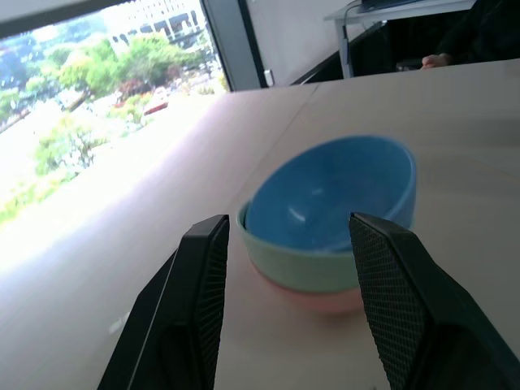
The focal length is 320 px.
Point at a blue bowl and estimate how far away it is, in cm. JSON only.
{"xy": [301, 210], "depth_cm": 27.5}
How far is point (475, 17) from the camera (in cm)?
85.0
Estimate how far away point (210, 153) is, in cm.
52.7
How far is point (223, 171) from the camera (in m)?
0.463
